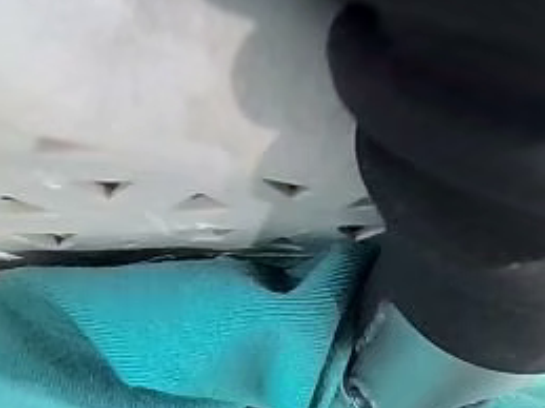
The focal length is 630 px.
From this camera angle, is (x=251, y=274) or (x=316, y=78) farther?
(x=251, y=274)

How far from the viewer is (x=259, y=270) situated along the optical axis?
9.5 cm

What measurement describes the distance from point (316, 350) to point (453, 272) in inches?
1.08

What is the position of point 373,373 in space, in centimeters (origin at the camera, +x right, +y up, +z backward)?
(1.6, -2.7, -9.9)

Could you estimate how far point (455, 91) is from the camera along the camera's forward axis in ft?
0.192

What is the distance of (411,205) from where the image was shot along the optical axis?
0.222 feet

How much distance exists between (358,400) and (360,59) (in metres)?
0.069

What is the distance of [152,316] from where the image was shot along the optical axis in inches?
3.50

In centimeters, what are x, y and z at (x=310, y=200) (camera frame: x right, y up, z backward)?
(0.5, 0.0, -8.4)

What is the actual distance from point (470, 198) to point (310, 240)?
0.119 ft

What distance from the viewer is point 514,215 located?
0.209ft

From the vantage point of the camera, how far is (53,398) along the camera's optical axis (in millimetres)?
89

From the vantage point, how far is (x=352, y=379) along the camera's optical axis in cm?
10.7

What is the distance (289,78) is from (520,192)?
27mm

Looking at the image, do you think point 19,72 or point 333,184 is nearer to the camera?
point 19,72

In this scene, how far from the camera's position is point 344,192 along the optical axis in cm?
8.3

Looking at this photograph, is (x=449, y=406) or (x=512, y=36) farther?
(x=449, y=406)

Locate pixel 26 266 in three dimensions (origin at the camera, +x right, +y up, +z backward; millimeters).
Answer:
(-39, -10, -101)

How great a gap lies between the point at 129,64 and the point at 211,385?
4.8 cm

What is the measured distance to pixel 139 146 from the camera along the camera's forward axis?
0.071m
